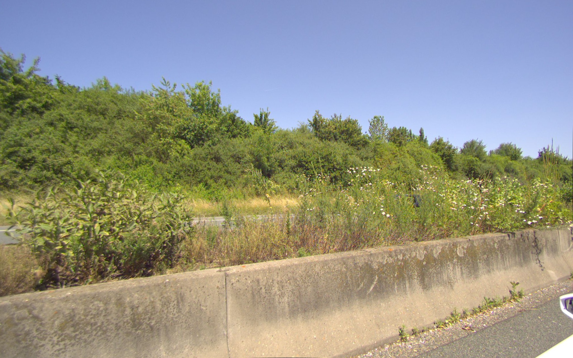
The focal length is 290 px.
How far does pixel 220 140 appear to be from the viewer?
2828 centimetres

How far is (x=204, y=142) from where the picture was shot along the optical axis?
26.7 metres

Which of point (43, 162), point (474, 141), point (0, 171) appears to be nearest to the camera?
point (0, 171)

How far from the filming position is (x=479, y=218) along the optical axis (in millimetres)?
4760

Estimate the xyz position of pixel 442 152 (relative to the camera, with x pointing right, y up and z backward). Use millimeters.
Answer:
(24143, 4402, -46078)

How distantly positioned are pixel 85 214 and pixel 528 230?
5886mm

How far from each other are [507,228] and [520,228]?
546mm

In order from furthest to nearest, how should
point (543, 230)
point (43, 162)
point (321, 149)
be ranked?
point (321, 149) → point (43, 162) → point (543, 230)

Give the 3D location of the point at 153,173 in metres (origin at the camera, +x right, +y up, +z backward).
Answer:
(-10.46, 0.54, -22.79)

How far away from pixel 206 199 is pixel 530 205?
2031cm

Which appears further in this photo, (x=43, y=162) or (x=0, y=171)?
(x=43, y=162)

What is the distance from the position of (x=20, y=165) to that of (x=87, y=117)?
5877 millimetres

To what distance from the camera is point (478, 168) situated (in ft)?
150

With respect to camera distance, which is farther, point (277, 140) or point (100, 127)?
point (277, 140)

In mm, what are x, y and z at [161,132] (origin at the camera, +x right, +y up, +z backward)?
(-10990, 4044, -25485)

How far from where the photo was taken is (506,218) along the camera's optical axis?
4709 mm

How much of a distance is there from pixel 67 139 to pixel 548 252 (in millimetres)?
26350

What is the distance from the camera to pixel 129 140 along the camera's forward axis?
23479 mm

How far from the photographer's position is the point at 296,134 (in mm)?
33908

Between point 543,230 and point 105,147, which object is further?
point 105,147

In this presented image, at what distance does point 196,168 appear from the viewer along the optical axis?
79.7ft

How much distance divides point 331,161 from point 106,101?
2108cm

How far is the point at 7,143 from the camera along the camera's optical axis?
1884cm
